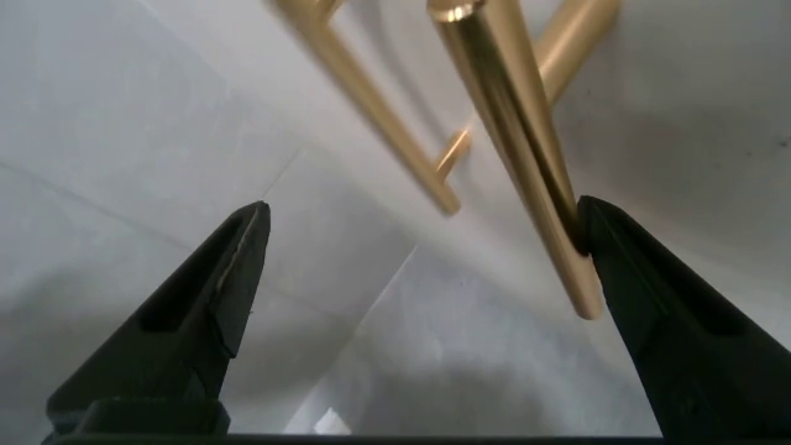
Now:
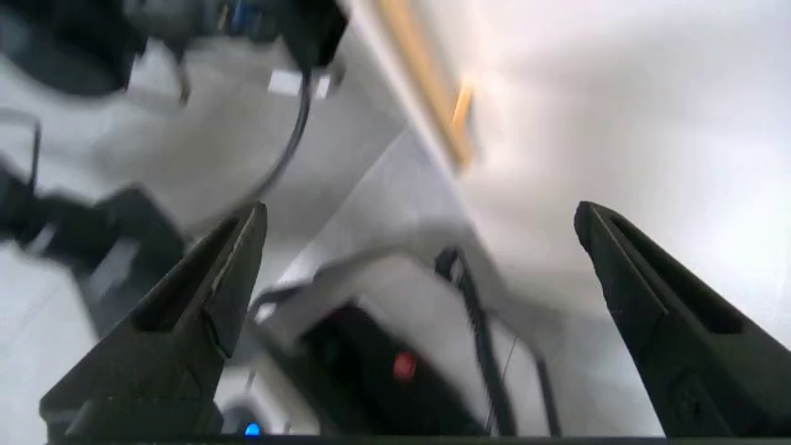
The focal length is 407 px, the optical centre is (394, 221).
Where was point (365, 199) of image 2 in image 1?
[381, 325]
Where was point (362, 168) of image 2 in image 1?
[376, 289]
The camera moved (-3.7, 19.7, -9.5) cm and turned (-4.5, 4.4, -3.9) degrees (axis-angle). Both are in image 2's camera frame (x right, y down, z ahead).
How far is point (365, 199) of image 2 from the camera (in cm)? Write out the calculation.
Same point in image 1: (381, 325)
Lens distortion: small
Without the rotation = (381, 325) rotated by (4.5, -4.4, 3.9) degrees = (344, 290)
Parallax in y = 290 − 199 = 91 px
Pixels from centre = 290 − 221 = 69 px
Depth = (focal length × move down − pixels from centre × move ahead) / parallax = (407 × 19.7 − 69 × (-9.5)) / 91 = (8017.9 − (-655.5)) / 91 = 8673.4 / 91 = 95.3 cm
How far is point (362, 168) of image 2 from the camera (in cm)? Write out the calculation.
Same point in image 1: (376, 289)
Lens distortion: small
Without the rotation = (376, 289) rotated by (4.5, -4.4, 3.9) degrees = (341, 254)
Parallax in y = 254 − 168 = 86 px
Pixels from centre = 254 − 221 = 33 px
Depth = (focal length × move down − pixels from centre × move ahead) / parallax = (407 × 19.7 − 33 × (-9.5)) / 86 = (8017.9 − (-313.5)) / 86 = 8331.4 / 86 = 96.9 cm
